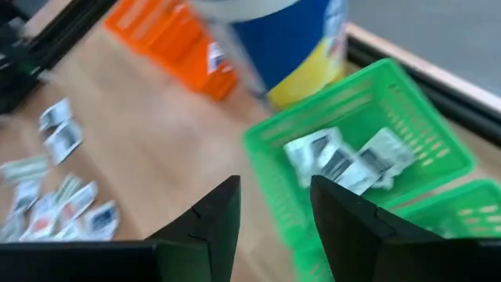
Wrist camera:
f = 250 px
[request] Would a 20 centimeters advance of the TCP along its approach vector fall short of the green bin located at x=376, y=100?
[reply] No.
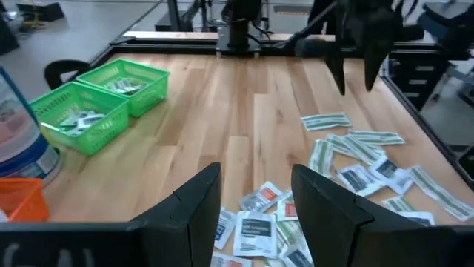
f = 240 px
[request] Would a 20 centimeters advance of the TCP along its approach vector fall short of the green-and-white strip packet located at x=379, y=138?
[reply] Yes.
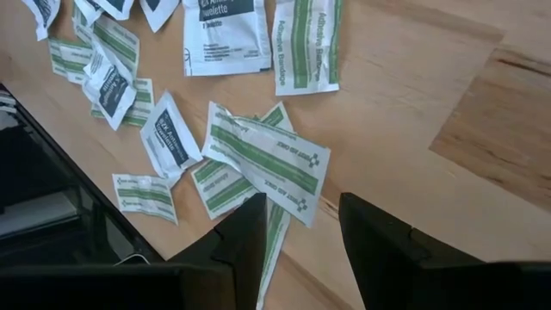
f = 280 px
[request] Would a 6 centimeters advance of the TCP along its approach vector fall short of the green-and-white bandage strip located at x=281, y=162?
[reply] No.
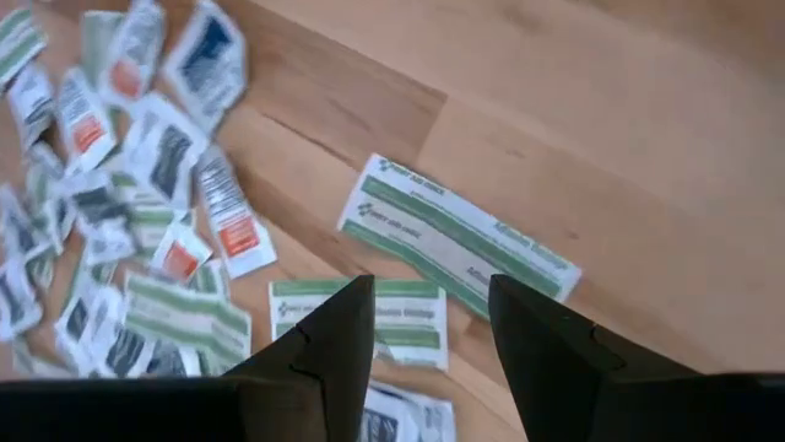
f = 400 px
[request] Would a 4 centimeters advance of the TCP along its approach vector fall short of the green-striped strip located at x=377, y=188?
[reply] Yes.
